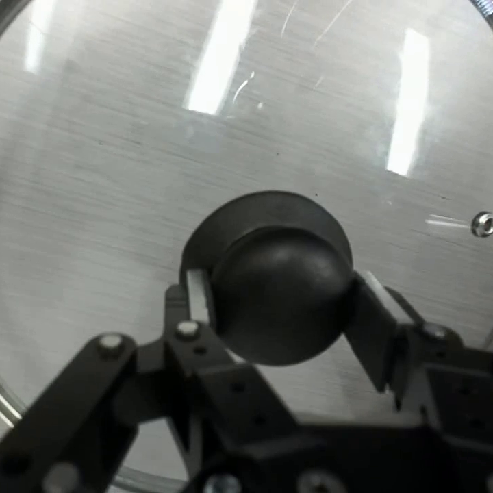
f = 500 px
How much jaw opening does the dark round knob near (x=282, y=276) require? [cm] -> Edge to edge, the dark round knob near (x=282, y=276) spans 4.0 cm.
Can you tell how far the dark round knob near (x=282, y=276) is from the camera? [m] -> In camera coordinates, the dark round knob near (x=282, y=276) has a depth of 0.147 m.
